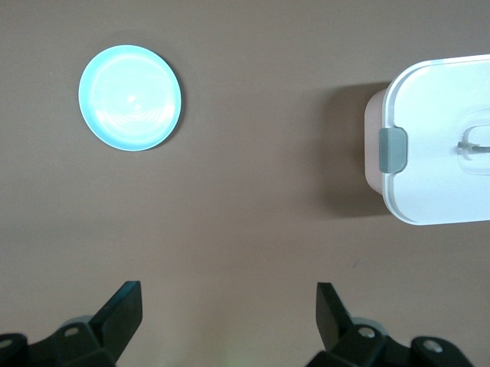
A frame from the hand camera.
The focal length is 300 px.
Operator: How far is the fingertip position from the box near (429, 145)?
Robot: 15.4 in
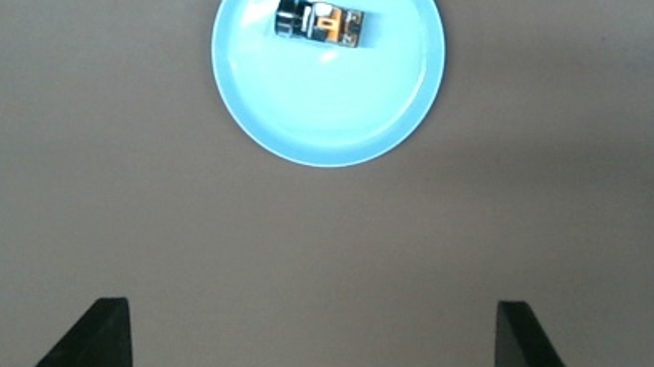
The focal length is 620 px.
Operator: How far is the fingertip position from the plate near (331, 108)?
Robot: 13.9 in
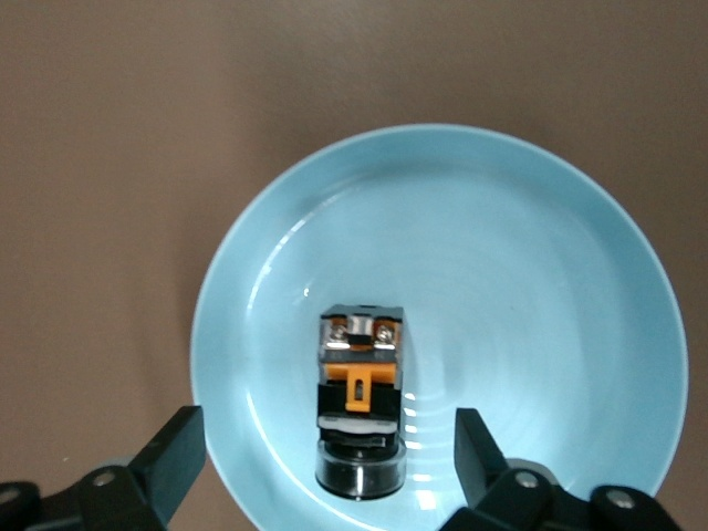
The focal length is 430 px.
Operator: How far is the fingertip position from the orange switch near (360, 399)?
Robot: 0.9 in
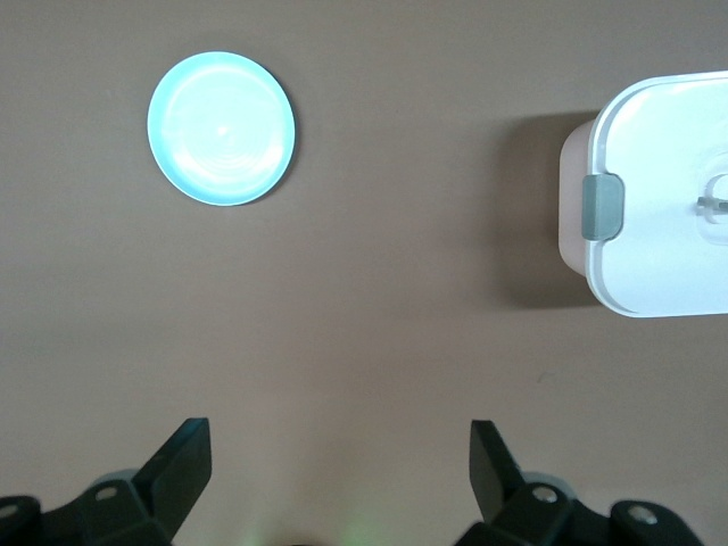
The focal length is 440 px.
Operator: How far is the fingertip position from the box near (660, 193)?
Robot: 16.8 in
